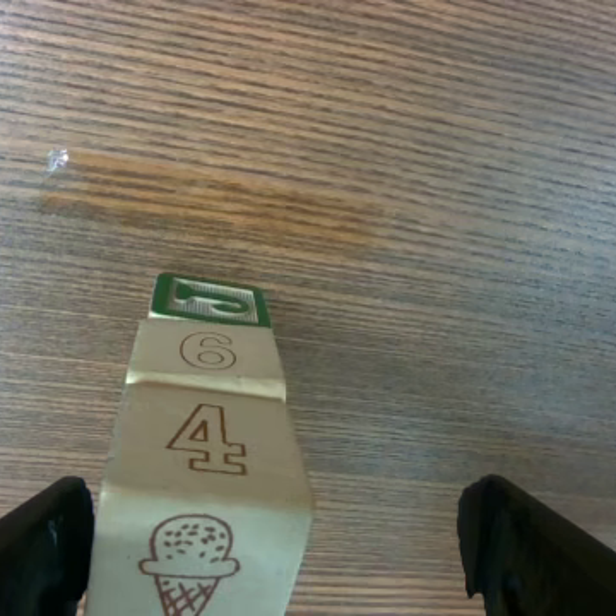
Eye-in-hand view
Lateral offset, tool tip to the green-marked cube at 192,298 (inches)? From here, 0.9 in to the left.
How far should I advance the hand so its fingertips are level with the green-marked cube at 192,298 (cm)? Roughly 6.0 cm.
